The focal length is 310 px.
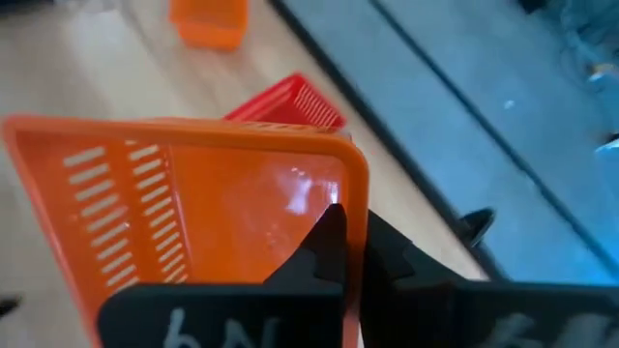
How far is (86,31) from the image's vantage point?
471 millimetres

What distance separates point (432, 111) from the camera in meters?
1.599

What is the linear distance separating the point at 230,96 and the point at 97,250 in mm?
406

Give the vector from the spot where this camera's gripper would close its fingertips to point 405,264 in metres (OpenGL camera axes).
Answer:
(0.010, -0.001, 0.043)

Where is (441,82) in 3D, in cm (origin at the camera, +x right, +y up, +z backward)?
(72.7, 49.0, -169.0)

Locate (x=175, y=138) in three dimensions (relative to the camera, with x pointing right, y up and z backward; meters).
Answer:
(-0.035, 0.009, -0.081)

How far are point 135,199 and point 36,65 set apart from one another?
1.510ft

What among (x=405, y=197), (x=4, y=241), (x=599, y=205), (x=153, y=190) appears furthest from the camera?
(x=599, y=205)

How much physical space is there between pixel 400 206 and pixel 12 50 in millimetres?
614

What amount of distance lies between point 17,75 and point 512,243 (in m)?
1.767

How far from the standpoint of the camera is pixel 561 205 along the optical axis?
5.263 feet

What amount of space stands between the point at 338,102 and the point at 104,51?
1.227 feet

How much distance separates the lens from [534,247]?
1.471m

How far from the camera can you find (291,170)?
156 millimetres

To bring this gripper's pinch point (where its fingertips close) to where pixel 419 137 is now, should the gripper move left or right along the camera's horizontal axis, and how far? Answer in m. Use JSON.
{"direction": "right", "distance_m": 0.532}

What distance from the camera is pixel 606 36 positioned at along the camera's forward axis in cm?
212.6

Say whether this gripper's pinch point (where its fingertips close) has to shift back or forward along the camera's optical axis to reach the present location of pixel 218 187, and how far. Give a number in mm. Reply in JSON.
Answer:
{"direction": "forward", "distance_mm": 43}

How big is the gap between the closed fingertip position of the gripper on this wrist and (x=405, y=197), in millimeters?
426

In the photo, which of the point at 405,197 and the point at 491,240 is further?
the point at 491,240

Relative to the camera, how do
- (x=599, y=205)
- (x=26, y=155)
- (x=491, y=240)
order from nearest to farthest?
(x=26, y=155) → (x=491, y=240) → (x=599, y=205)

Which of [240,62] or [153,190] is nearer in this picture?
[153,190]

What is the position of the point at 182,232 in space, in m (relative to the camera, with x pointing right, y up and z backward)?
(-0.066, -0.031, -0.161)

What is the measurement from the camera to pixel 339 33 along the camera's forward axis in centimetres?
162.3

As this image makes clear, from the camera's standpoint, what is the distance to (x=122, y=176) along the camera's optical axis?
0.128 m

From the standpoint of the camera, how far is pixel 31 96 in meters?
0.418

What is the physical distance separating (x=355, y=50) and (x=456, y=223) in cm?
132.6

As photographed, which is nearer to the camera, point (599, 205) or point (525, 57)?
point (599, 205)
